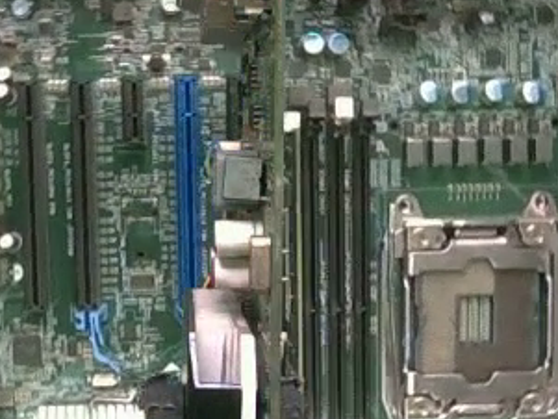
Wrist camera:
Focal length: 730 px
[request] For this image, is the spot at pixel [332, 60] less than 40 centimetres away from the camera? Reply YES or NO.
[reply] YES
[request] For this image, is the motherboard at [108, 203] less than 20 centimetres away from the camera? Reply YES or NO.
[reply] NO
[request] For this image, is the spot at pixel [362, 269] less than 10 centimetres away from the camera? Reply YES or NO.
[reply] NO
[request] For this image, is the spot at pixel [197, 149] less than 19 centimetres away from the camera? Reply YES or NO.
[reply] NO
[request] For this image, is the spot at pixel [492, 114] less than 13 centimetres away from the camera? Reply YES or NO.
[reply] NO
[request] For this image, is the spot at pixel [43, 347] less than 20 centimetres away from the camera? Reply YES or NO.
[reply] NO
